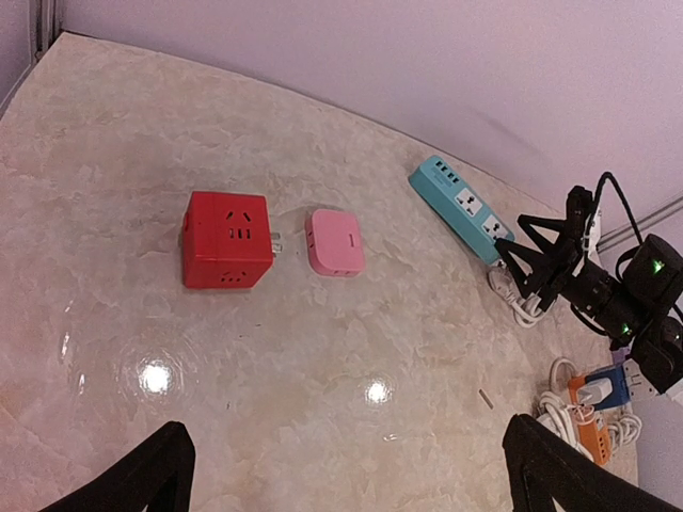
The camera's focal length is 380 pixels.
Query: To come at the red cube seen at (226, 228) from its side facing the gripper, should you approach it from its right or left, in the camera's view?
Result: right
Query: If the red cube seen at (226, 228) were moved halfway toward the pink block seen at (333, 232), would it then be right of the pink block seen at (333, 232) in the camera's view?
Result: no
